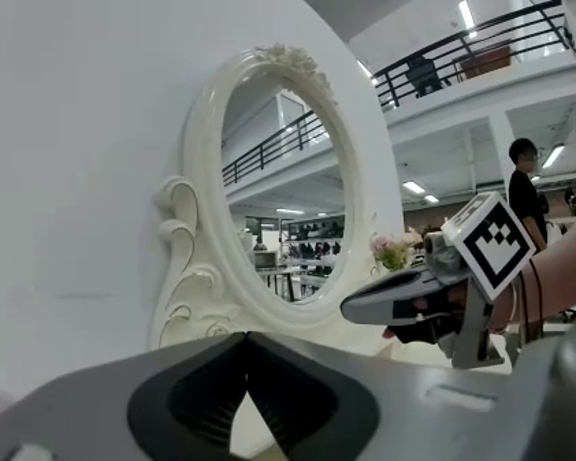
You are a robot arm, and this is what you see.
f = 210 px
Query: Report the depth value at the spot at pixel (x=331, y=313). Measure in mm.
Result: 470 mm
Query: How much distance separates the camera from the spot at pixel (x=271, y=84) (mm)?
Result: 453 mm
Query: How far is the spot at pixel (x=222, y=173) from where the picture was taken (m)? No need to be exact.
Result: 0.30 m
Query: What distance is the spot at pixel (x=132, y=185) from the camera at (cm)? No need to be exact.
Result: 25 cm
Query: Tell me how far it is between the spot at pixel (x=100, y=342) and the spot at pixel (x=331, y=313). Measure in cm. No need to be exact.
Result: 46 cm
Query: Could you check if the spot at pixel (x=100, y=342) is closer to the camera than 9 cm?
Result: no
